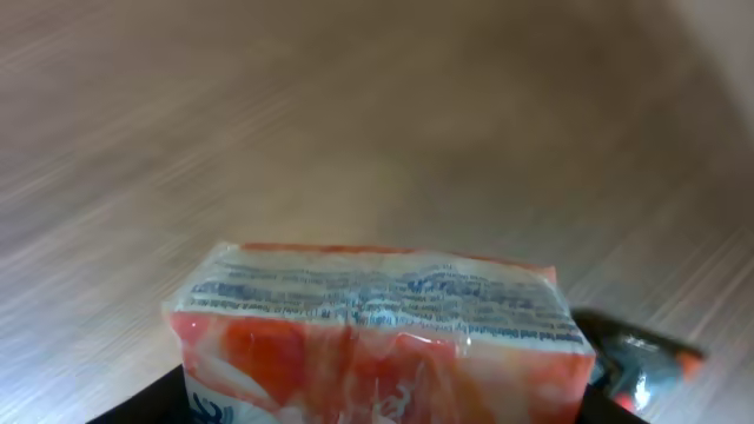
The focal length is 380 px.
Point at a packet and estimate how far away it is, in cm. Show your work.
Location: (338, 335)
Opposite edges: (176, 333), (581, 333)
Span in the image = 581 − 176 = 405 px
True span ≈ 6.8 cm
Depth = focal length × true span / span in the image = 380 × 6.8 / 405 = 6.4 cm
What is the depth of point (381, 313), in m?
0.065
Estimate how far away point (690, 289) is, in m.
0.223
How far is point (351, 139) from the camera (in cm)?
18.6
